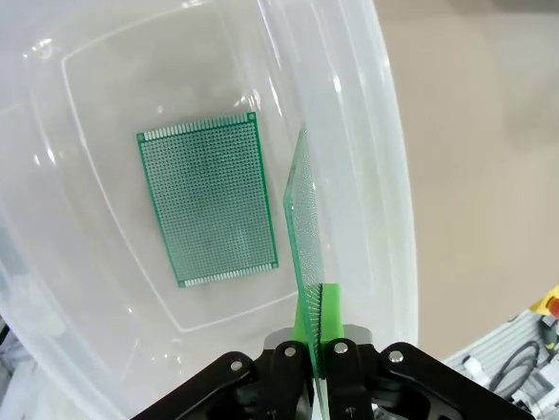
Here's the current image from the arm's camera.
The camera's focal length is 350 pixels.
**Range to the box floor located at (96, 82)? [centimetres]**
About 19.7 centimetres from the camera.

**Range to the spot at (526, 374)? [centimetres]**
About 74.8 centimetres from the camera.

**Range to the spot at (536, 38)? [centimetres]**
About 25.2 centimetres from the camera.

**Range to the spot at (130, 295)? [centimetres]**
About 25.6 centimetres from the camera.

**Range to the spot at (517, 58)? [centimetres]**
About 25.5 centimetres from the camera.

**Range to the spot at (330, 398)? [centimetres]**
About 8.1 centimetres from the camera.

